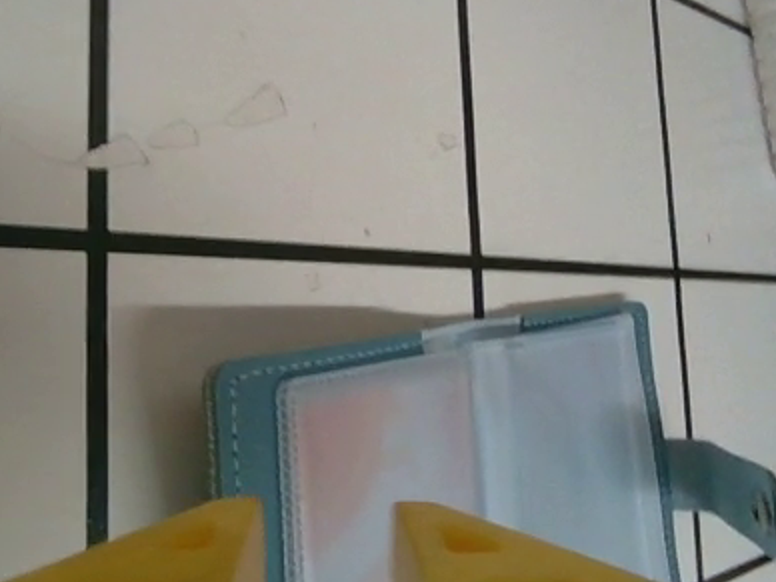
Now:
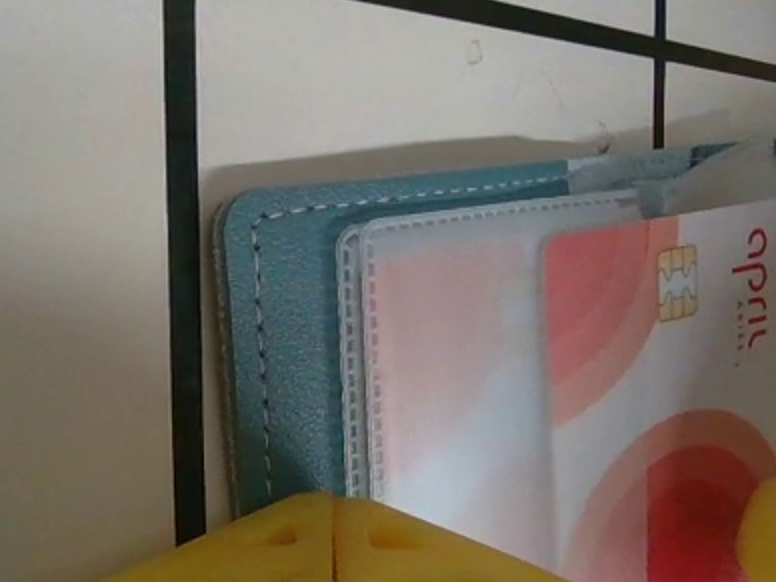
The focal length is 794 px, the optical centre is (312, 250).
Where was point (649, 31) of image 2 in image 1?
[465, 246]
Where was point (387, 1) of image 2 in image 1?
[245, 255]
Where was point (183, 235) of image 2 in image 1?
[96, 424]
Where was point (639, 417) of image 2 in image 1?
hidden
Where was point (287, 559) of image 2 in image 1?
on the gripper
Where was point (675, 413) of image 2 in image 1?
hidden
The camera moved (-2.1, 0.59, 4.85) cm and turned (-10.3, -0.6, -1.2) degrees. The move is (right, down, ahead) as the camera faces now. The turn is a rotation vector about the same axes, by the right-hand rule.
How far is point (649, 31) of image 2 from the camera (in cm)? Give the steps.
Same point in image 1: (465, 246)
Lens distortion: small
Without the rotation = (465, 246) rotated by (10.3, 0.6, 1.2) degrees = (478, 105)
Disparity in x = 478 - 649 = -171 px
Pixels from centre = 478 - 312 = 166 px
Depth = (focal length * move right - pixels from centre * move ahead) / disparity = (794 * (-2.1) - 166 * 4.85) / (-171) = (-1667.4 - 805.1) / (-171) = -2472.5 / (-171) = 14.5 cm
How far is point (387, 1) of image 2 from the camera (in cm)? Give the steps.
Same point in image 1: (245, 255)
Lens distortion: small
Without the rotation = (245, 255) rotated by (10.3, 0.6, 1.2) degrees = (254, 110)
Disparity in x = 254 - 387 = -133 px
Pixels from centre = 254 - 312 = -58 px
Depth = (focal length * move right - pixels from centre * move ahead) / disparity = (794 * (-2.1) - (-58) * 4.85) / (-133) = (-1667.4 - (-281.3)) / (-133) = -1386.1 / (-133) = 10.4 cm
